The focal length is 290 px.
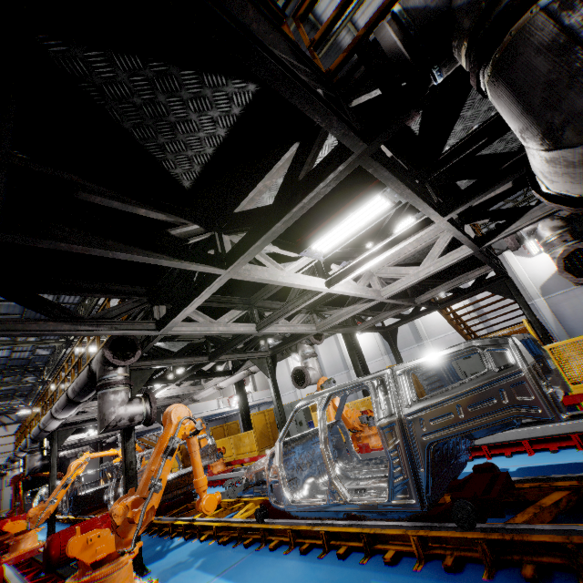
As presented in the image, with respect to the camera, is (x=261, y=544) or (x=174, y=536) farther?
(x=174, y=536)

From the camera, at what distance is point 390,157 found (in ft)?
11.0

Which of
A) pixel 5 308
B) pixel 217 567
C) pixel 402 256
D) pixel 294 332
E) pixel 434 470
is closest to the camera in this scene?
pixel 434 470

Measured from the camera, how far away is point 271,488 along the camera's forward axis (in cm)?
430

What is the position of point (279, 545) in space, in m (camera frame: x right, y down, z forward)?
(-0.18, 3.72, 4.27)

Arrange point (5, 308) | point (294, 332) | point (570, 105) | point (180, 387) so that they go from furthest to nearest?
point (5, 308) → point (180, 387) → point (294, 332) → point (570, 105)

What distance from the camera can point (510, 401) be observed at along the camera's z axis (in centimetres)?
243

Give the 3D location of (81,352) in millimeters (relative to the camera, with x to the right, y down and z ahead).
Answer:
(-6488, 1872, 9008)

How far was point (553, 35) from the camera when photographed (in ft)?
3.74

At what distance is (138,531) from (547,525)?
3999mm

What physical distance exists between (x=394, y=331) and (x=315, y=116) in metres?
9.42

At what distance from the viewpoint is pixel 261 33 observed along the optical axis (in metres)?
1.95

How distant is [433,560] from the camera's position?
2.91 m

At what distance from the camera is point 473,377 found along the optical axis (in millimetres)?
2711

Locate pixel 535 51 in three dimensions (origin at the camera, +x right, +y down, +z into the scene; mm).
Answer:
(991, -976, 1186)

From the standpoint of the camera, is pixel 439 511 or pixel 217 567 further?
pixel 217 567

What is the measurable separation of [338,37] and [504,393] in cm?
808

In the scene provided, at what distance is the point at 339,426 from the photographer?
5.52m

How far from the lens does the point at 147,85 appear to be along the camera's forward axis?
7.29 feet

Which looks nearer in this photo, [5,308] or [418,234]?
[418,234]

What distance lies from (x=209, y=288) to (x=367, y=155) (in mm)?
2409

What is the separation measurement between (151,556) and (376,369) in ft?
80.3

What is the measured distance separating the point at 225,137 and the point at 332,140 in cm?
116
